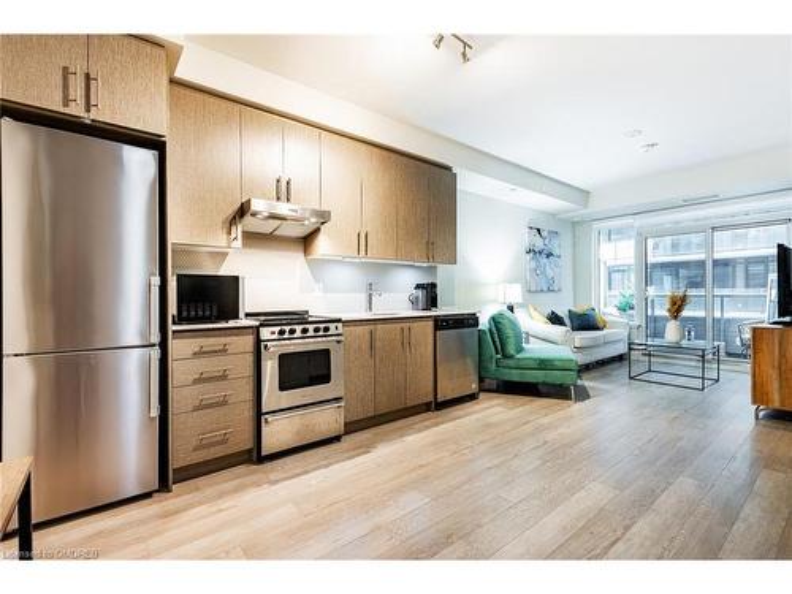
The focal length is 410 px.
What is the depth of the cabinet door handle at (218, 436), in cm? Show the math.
Edge pixels: (198, 438), (231, 433)
Physical size: about 20.7 cm
Apparent size = sqrt((231 - 198)^2 + (438 - 433)^2) = 33 px
Depth = focal length * physical size / apparent size = 410 * 20.7 / 33 = 257.2 cm
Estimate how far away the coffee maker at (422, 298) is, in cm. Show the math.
Edge pixels: (424, 282), (424, 310)
Physical size: about 29.6 cm
Apparent size = 310 - 282 = 28 px
Depth = focal length * physical size / apparent size = 410 * 29.6 / 28 = 433.4 cm
